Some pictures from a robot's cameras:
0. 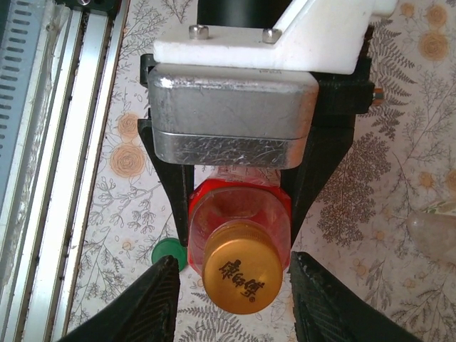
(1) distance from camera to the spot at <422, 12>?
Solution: About 35.7 centimeters from the camera.
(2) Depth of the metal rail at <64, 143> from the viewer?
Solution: I'd estimate 31.1 centimeters.
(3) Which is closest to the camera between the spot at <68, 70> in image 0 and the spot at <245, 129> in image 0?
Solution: The spot at <245, 129> in image 0 is closest.
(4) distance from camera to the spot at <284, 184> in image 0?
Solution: It's about 16.5 centimeters away.
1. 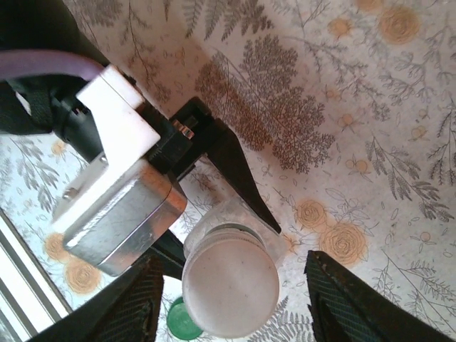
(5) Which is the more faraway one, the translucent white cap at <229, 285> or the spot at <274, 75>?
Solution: The spot at <274, 75>, by depth.
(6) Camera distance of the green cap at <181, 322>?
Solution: 27.0 centimeters, roughly.
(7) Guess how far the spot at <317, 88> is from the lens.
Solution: 27.3 centimeters or so.
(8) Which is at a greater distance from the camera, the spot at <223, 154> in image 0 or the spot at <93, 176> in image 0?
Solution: The spot at <93, 176> in image 0 is more distant.
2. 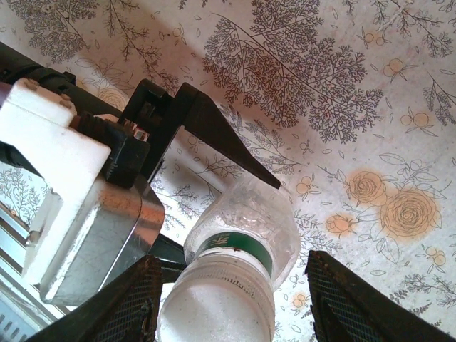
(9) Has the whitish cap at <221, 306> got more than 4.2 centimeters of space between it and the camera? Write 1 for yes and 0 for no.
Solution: 1
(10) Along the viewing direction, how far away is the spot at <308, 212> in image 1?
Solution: I'd say 27.0 centimeters.
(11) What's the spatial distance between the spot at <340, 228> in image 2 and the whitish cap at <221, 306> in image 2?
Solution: 17.9 centimeters or so.
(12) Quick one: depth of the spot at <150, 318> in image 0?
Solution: The depth is 6.7 centimeters.
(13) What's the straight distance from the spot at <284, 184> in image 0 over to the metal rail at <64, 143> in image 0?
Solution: About 26.6 centimeters.
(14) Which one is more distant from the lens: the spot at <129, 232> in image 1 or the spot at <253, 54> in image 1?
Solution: I think the spot at <253, 54> in image 1.
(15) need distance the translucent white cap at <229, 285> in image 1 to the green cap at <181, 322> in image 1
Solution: The distance is about 20.3 centimeters.
